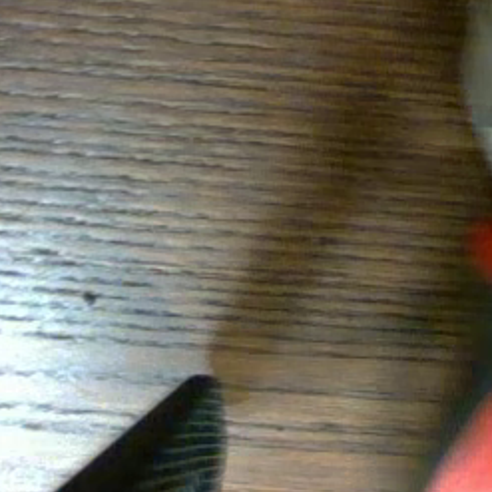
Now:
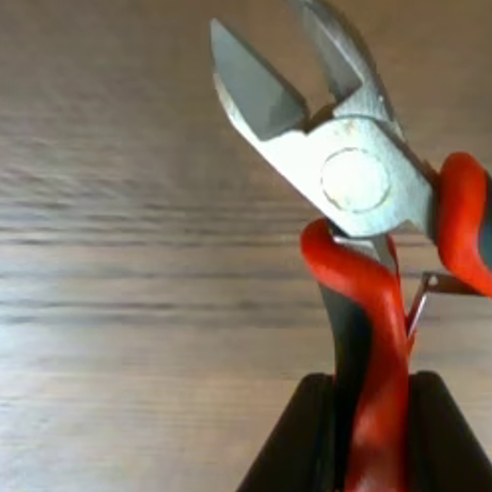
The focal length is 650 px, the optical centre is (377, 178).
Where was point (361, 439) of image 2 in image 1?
moved
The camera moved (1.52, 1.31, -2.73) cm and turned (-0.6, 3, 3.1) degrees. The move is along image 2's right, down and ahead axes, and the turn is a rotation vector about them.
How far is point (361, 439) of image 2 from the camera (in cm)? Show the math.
Match in image 1: it moved, so can't triangulate
Estimated depth ≈ 8.0 cm
